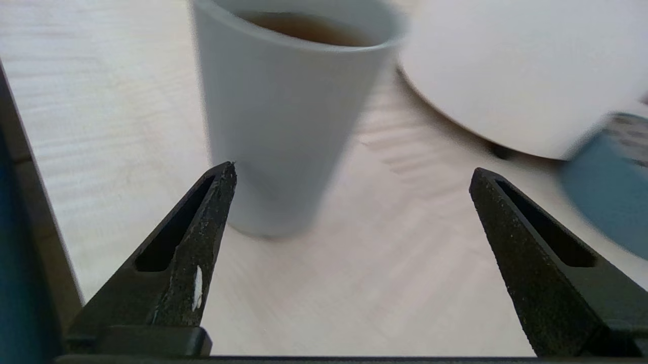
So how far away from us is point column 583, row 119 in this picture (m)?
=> 0.263 metres
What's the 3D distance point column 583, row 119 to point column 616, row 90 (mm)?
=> 28 millimetres
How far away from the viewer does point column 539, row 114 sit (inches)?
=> 10.3 inches
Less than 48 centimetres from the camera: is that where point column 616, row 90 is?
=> yes
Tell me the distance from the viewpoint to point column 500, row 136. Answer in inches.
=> 10.8 inches
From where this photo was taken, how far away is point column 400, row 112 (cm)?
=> 29.8 centimetres
